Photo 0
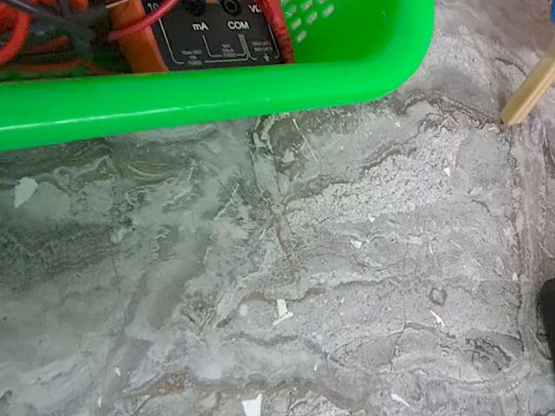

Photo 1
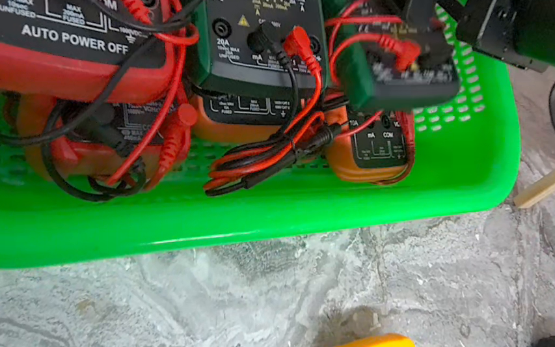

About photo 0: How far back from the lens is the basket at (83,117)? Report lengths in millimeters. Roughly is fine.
About 170 millimeters from the camera.

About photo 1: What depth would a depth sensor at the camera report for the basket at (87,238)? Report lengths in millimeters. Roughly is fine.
It's roughly 152 millimeters from the lens.

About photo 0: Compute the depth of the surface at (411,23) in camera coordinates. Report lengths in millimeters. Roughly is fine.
Somewhere near 238 millimeters.

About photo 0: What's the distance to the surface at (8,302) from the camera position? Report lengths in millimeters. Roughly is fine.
239 millimeters, roughly.

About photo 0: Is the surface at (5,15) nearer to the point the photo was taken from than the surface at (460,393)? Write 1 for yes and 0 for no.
1

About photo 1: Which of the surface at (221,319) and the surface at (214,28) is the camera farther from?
The surface at (221,319) sits farther back.

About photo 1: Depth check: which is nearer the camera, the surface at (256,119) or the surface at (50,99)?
That would be the surface at (50,99).

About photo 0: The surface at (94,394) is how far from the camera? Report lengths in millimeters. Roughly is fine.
About 239 millimeters.

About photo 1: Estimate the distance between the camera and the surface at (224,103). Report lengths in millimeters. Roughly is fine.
Its depth is about 249 millimeters.

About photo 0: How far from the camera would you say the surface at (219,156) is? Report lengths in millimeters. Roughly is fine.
I'd estimate 290 millimeters.

